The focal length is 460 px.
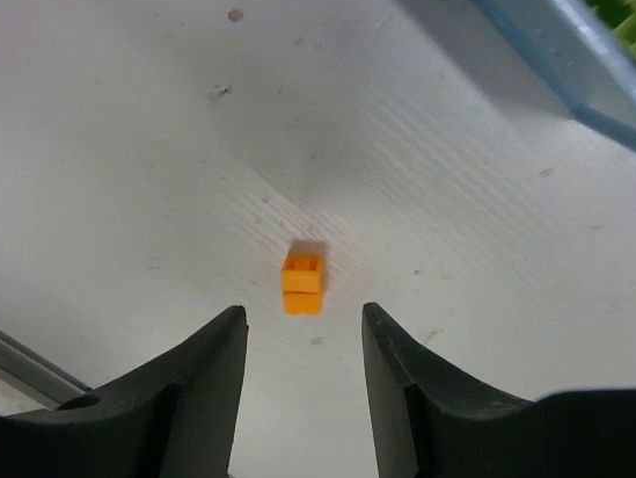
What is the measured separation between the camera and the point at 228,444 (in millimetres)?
122

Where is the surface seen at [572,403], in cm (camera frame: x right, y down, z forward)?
(1.9, 1.2, 3.3)

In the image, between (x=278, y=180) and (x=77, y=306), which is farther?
(x=77, y=306)

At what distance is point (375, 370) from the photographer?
116 millimetres

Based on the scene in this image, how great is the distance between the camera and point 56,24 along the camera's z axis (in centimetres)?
17.3

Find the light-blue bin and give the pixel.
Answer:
(549, 43)

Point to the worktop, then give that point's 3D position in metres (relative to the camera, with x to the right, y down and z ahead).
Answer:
(121, 147), at (-0.082, -0.038, 0.191)

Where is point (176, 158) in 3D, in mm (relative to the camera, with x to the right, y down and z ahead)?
(-58, -33, 190)

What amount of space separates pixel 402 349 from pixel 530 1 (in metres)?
0.082

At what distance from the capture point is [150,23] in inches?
6.67

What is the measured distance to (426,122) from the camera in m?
0.173

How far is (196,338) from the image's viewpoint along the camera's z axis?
11.2 cm

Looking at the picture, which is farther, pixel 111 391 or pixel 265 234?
pixel 265 234

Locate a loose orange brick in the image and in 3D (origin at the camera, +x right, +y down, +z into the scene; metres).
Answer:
(302, 282), at (-0.006, 0.018, 0.193)

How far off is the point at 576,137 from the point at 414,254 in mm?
75

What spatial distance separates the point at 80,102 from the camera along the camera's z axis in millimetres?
185

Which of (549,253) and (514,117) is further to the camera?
(549,253)

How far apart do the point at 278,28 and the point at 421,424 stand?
0.477ft

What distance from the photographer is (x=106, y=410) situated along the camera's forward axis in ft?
0.223
